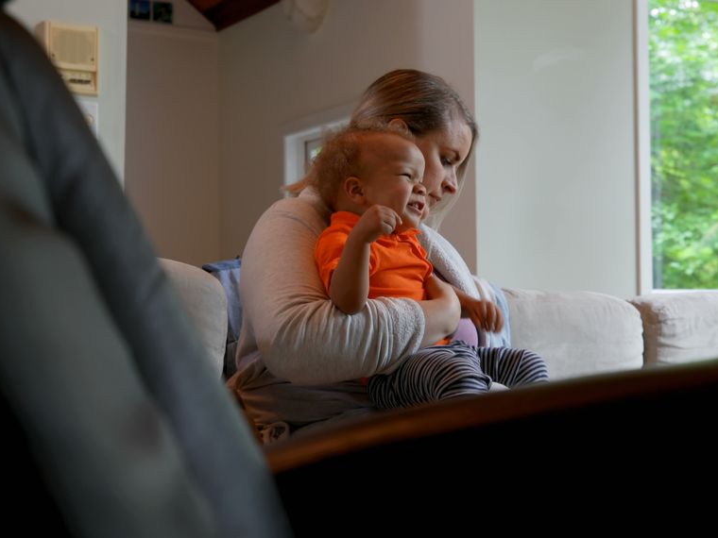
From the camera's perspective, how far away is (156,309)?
13.5 inches

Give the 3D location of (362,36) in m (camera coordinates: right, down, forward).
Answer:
(0.02, -1.34, 5.99)

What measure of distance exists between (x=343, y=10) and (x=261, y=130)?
1.34 meters

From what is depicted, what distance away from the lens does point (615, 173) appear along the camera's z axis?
198 inches

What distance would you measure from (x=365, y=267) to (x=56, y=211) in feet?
3.35

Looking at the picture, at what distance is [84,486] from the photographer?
30 cm

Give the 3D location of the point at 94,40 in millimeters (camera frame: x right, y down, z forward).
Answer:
(-1106, -957, 4386)

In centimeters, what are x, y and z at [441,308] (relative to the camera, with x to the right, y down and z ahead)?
(12, 6, 149)

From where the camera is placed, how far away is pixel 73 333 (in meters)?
0.30

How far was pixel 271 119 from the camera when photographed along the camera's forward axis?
23.3 feet

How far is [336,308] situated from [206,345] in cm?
29

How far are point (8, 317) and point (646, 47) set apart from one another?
5.13 m

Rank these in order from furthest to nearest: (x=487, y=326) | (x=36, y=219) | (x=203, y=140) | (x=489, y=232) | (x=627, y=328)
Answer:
(x=203, y=140) → (x=489, y=232) → (x=627, y=328) → (x=487, y=326) → (x=36, y=219)

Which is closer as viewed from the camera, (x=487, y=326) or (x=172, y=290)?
(x=172, y=290)

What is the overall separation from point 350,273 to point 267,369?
274 mm

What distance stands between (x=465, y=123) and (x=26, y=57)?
4.98ft

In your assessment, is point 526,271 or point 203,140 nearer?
point 526,271

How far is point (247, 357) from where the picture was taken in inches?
63.9

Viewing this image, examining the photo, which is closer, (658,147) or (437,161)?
(437,161)

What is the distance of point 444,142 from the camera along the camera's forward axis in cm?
176

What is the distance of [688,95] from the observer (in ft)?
17.4

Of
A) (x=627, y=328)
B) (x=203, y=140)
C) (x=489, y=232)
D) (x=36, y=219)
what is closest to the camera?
(x=36, y=219)

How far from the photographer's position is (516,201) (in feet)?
16.0
